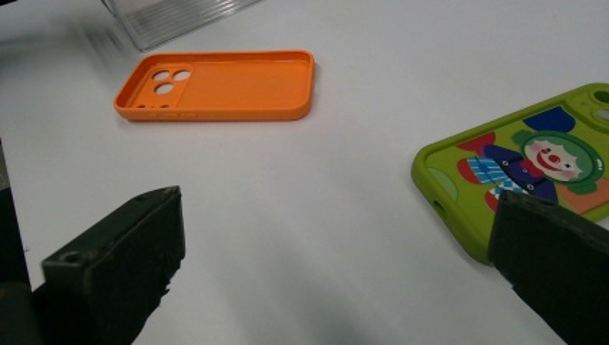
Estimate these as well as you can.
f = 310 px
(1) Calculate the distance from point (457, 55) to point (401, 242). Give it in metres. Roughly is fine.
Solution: I get 0.18 metres.
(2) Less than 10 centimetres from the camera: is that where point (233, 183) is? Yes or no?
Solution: No.
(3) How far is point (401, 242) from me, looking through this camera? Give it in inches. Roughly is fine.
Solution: 6 inches from the camera.
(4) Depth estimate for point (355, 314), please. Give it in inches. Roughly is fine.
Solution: The camera is 6 inches from point (355, 314).
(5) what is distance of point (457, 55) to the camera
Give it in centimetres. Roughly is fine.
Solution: Roughly 26 centimetres.
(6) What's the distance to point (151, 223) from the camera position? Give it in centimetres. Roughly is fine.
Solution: Roughly 7 centimetres from the viewpoint.
